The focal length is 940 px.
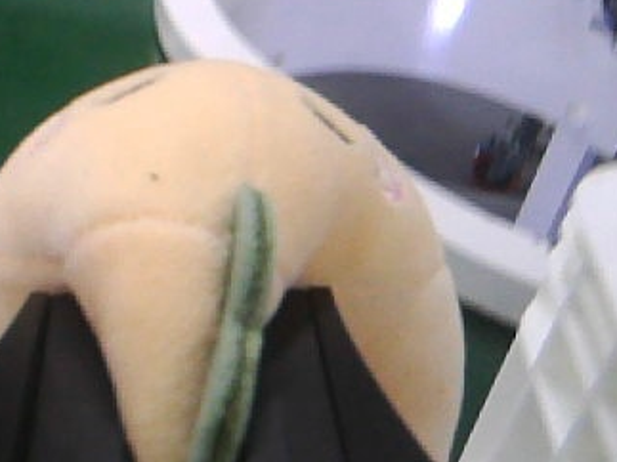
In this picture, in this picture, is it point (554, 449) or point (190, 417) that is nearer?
point (190, 417)

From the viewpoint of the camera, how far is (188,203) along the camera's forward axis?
0.108m

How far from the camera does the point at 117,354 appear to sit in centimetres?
9.9

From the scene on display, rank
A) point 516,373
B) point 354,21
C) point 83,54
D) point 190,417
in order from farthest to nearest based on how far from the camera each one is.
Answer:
1. point 354,21
2. point 83,54
3. point 516,373
4. point 190,417

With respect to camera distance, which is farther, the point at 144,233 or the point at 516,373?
the point at 516,373

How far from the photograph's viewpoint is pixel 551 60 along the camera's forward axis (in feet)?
3.453

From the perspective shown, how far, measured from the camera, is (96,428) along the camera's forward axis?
9.3 cm

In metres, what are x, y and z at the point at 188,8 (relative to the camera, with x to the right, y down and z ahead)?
(-0.088, -0.165, 0.684)

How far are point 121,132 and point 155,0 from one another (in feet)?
2.048

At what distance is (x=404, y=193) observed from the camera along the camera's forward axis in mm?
138

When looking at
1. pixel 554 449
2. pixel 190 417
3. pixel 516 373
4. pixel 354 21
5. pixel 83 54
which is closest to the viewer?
pixel 190 417

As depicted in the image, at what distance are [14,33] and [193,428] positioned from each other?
0.651 meters

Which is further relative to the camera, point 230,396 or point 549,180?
point 549,180

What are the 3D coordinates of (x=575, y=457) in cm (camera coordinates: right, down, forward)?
(6.7, 5.7, 26.4)

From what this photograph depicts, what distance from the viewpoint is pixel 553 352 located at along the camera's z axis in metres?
0.281

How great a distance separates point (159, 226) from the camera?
4.18 inches

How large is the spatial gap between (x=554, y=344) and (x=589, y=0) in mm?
797

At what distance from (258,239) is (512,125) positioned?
3.427ft

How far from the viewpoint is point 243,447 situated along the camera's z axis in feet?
0.302

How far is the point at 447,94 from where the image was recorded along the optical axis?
112.4 cm

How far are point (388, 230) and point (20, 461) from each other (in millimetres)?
63

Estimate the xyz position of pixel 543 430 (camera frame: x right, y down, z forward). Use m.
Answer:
(0.065, 0.055, 0.289)

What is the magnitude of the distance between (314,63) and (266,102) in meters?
0.954
